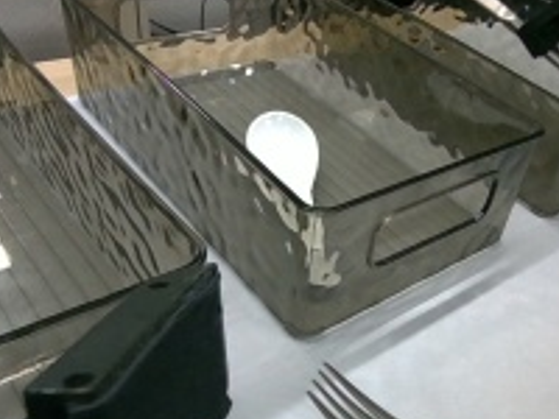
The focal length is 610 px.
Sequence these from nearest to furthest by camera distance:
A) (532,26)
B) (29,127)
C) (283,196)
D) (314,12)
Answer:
(283,196) < (29,127) < (532,26) < (314,12)

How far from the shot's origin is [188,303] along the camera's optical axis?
0.088m

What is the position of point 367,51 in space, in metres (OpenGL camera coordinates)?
(0.059, 0.104, -0.404)

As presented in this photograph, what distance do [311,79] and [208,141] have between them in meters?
0.200

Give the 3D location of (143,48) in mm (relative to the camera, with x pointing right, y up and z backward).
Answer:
(-89, 109, -452)

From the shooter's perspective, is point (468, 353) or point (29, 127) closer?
point (468, 353)

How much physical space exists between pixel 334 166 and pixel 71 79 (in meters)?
0.198

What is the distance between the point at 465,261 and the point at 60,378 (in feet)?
0.953

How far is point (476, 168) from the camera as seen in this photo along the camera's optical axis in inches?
10.89

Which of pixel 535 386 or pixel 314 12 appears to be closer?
pixel 535 386

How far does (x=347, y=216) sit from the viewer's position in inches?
9.52

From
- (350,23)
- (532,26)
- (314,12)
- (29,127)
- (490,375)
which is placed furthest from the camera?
(314,12)

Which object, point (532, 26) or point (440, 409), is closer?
point (440, 409)

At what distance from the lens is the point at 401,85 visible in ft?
1.265

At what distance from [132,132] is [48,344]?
200mm

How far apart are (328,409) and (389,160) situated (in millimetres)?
213

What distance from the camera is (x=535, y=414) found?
0.249 m

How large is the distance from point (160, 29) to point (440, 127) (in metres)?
0.209

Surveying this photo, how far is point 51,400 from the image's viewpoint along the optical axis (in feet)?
0.223

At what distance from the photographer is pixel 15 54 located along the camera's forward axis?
1.045ft

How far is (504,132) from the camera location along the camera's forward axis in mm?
325

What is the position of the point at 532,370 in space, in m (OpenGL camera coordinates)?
(0.120, -0.077, -0.269)

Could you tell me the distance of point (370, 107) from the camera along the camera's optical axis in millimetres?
418
